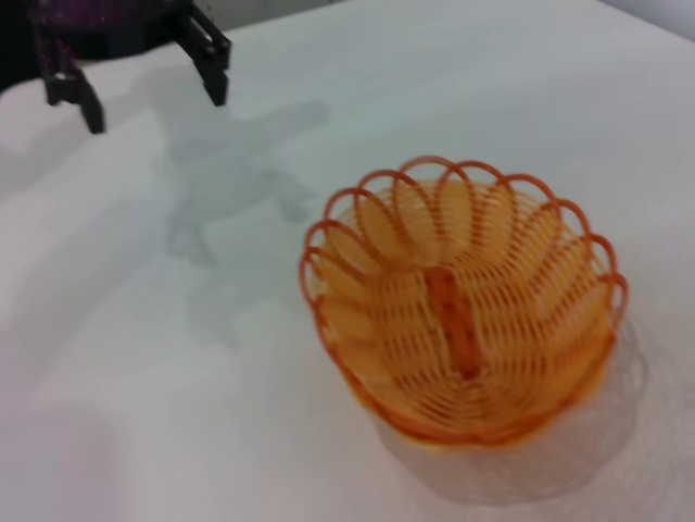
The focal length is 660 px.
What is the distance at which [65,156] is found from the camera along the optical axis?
56.9cm

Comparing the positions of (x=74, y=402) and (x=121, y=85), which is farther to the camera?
(x=121, y=85)

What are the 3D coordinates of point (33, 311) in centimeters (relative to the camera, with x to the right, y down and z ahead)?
(-19.9, 3.0, 41.2)

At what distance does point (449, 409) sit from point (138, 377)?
171 mm

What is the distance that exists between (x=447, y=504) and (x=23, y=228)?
37.2 centimetres

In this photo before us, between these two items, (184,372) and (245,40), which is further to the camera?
(245,40)

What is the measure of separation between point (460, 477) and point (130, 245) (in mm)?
280

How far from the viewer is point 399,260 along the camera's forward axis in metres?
0.359

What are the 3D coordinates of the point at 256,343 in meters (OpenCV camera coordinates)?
(-0.055, 0.045, 0.367)

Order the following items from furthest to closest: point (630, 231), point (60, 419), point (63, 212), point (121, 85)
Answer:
point (121, 85) → point (63, 212) → point (630, 231) → point (60, 419)

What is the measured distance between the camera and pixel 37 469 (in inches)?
12.54

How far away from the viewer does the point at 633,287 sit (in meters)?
0.367

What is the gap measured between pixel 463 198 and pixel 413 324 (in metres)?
0.078

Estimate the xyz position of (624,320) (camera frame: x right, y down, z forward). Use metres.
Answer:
(0.143, 0.030, 0.350)

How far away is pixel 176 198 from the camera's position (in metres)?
0.496

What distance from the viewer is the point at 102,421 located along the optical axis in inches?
13.27

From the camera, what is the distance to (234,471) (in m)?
0.305

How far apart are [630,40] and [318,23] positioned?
33.1 cm

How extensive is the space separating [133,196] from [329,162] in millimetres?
152

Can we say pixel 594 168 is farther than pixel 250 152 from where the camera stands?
No

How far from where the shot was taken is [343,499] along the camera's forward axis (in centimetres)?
28.7

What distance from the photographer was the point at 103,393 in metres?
0.352

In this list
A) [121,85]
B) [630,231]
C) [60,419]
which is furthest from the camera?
[121,85]
